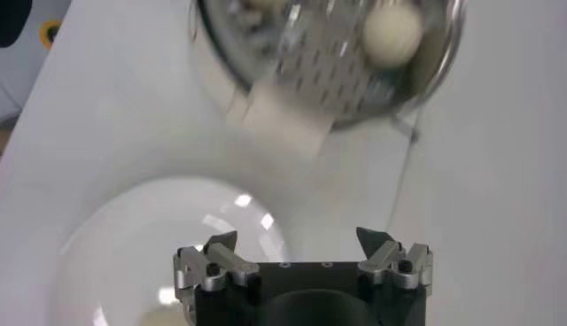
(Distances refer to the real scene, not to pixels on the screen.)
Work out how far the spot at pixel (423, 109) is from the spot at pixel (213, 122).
42.7 centimeters
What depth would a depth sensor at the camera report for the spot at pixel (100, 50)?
37.9 centimeters
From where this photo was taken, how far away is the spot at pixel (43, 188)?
35.7 centimeters
